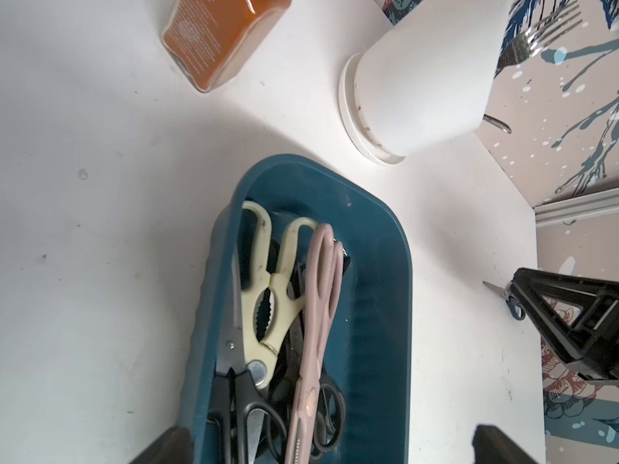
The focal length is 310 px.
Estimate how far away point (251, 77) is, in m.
0.26
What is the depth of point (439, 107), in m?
0.27
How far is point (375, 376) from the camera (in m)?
0.26
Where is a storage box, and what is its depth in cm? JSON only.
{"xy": [379, 329], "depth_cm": 27.2}
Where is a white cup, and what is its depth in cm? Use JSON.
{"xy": [417, 82], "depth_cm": 26.4}
